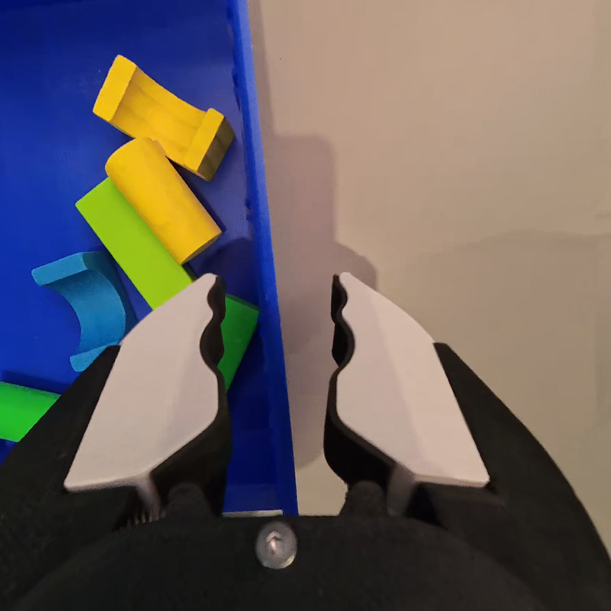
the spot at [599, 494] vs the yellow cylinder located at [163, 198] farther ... The spot at [599, 494]
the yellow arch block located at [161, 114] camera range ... 0.172 meters
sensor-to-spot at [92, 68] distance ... 0.187 meters
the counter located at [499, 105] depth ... 0.202 meters
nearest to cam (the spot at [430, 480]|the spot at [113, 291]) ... The spot at [430, 480]
